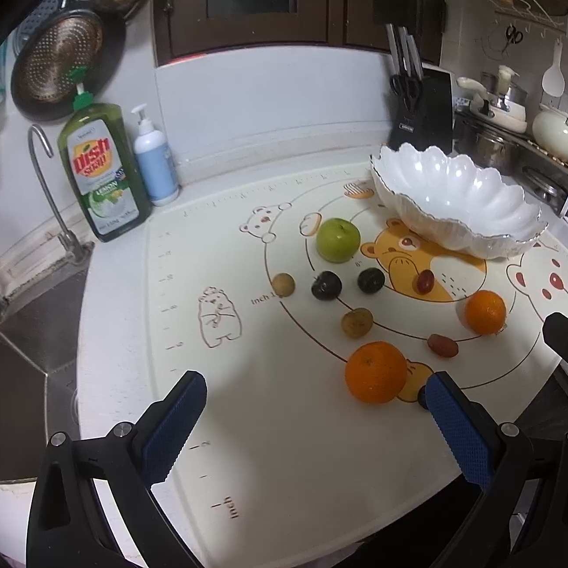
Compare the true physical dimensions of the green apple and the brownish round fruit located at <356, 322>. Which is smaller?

the brownish round fruit

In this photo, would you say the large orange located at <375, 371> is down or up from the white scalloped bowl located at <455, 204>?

down

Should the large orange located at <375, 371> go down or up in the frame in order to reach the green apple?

up

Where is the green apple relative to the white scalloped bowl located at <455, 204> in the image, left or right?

left

